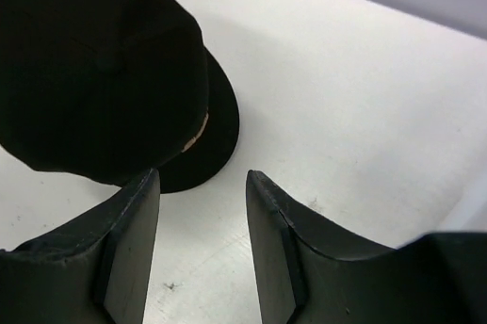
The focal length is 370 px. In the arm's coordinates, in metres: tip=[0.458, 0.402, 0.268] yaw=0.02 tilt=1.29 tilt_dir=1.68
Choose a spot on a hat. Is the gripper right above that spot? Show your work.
Hat: pixel (105, 83)
Going straight down, the gripper lands at: (266, 241)
Offset right in the image ≈ -0.068 m
Offset up in the image ≈ 0.069 m
Image right, in the arm's axes = (cos(yaw), sin(yaw)) = (cos(0.02), sin(0.02)) = (1.000, 0.020)
Image up, in the arm's axes = (-sin(yaw), cos(yaw)) = (-0.020, 1.000)
Move = offset right × image right + offset up × image up = -0.068 × (1.000, 0.020) + 0.069 × (-0.020, 1.000) = (-0.069, 0.068) m
Goal = tip + move = (0.458, 0.402) + (-0.069, 0.068) = (0.389, 0.470) m
Length of the move = √((-0.069)² + 0.068²) = 0.097 m
Lined up (within 0.02 m)? 0.097 ≥ 0.02, so no
